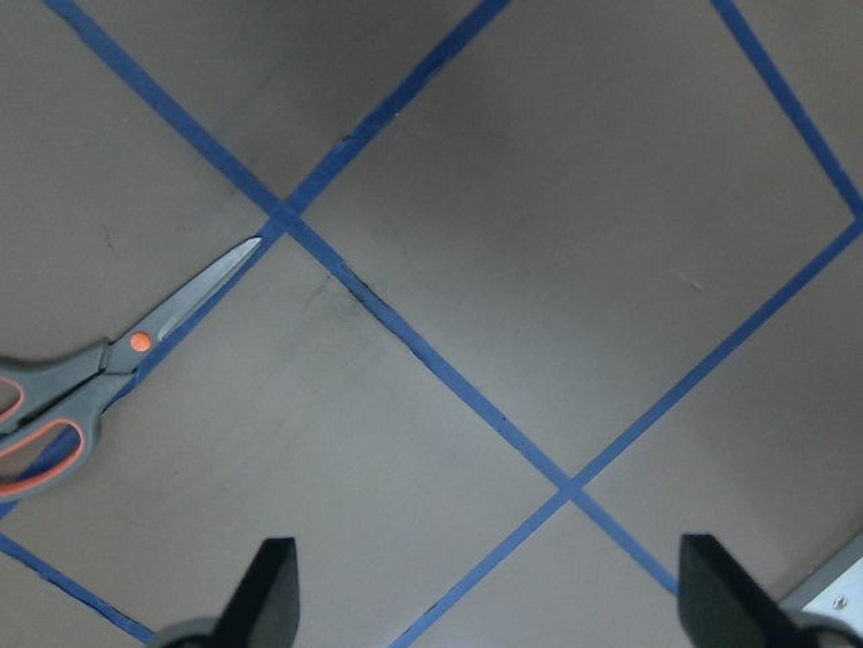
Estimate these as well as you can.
Input: how far to the scissors from gripper tips in each direction
Answer in cm. Round it. Say it as you would aloud.
Output: left by twenty centimetres, up by one centimetre and forward by seventeen centimetres
